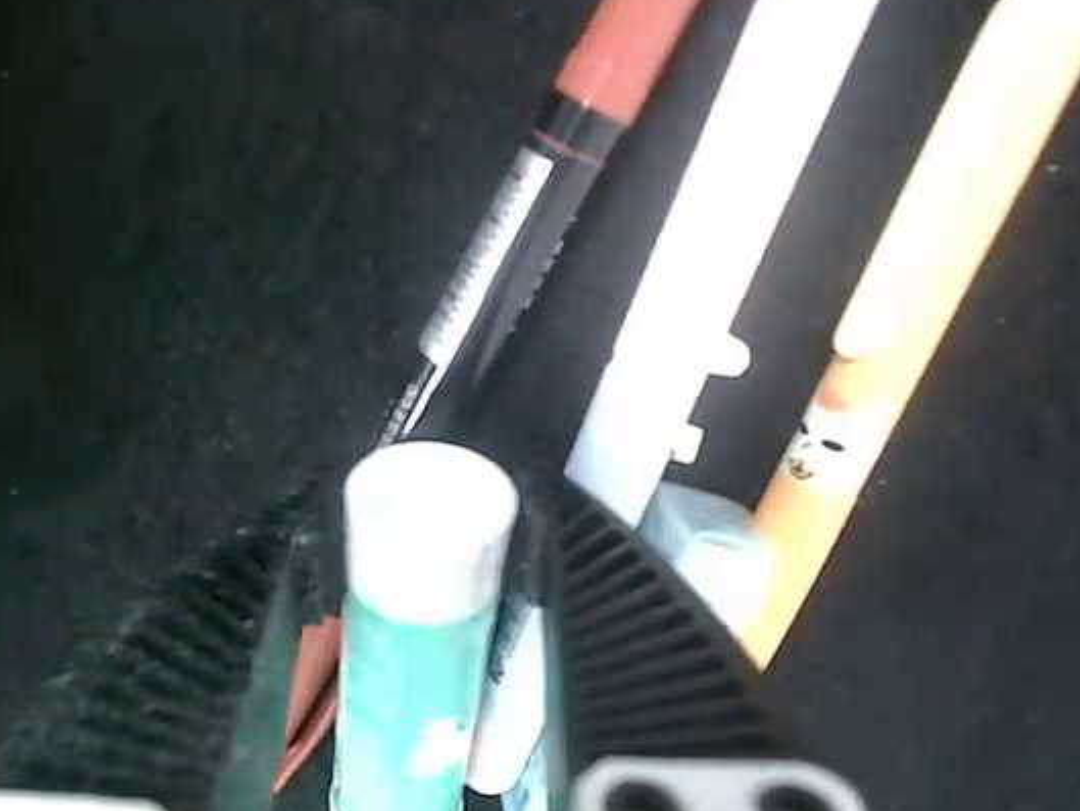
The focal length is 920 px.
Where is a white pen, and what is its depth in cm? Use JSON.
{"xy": [740, 215], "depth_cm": 11.8}
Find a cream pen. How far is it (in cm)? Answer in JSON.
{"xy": [921, 274], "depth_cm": 12.3}
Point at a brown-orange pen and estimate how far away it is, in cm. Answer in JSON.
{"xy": [599, 113], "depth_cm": 11.5}
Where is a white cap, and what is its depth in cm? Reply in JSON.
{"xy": [429, 536], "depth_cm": 11.4}
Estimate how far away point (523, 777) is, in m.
0.14
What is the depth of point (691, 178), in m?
0.12
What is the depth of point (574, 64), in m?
0.12
